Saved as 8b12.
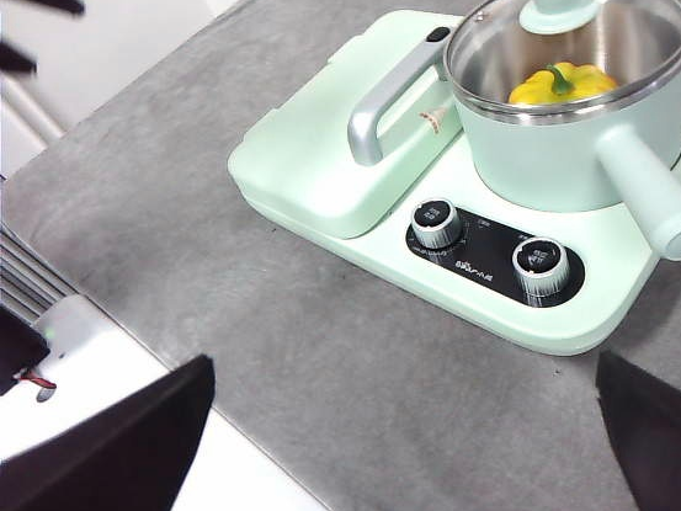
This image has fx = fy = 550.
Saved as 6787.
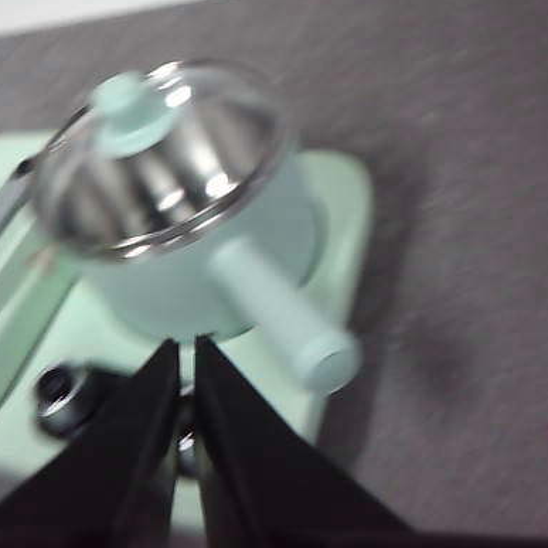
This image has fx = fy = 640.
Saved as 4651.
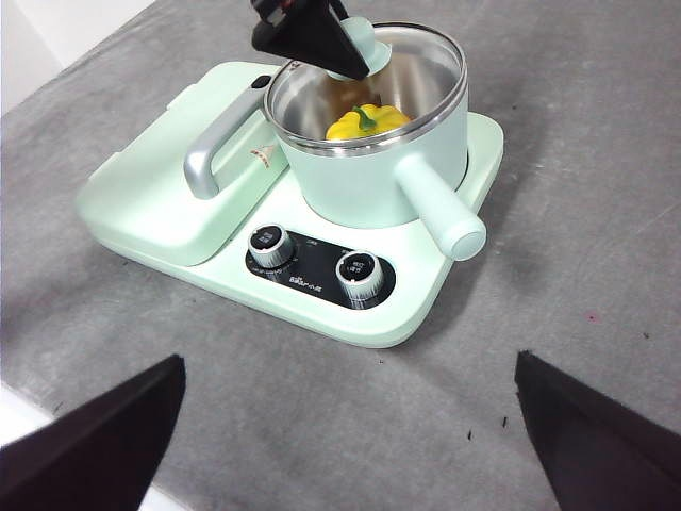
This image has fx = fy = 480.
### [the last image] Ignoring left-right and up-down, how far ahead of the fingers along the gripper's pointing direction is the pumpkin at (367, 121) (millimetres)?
301 millimeters.

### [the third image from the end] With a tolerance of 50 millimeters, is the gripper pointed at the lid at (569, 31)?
No.

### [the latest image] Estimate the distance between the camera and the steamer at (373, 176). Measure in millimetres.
350 millimeters.

